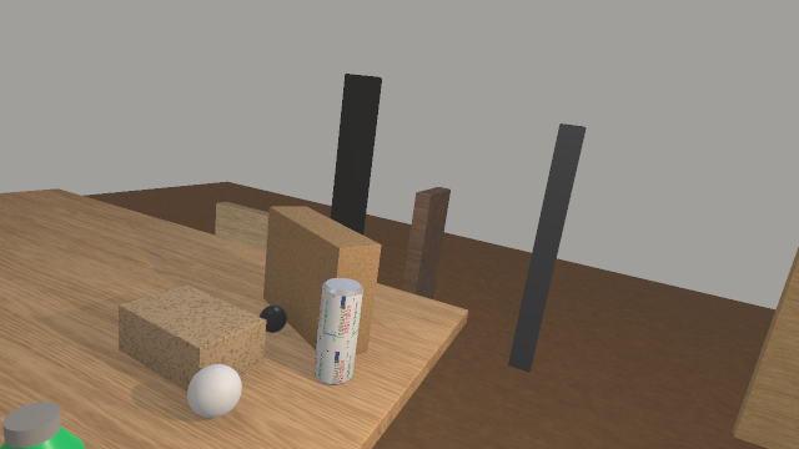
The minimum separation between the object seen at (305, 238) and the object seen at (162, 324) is 8.0 centimeters.
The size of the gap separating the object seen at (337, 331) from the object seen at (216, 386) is 10.3 centimeters.
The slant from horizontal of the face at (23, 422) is 0°.
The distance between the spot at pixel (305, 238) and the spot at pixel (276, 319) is 13.2 centimeters.
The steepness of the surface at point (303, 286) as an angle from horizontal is 90°.
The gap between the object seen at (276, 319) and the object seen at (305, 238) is 1.2 centimeters.
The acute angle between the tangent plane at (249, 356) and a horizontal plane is 90°.
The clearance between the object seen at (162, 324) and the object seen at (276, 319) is 5.3 centimeters.
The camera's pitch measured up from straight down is 77°.
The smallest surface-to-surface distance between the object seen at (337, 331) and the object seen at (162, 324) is 7.1 centimeters.
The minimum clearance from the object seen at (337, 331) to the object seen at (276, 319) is 10.2 centimeters.
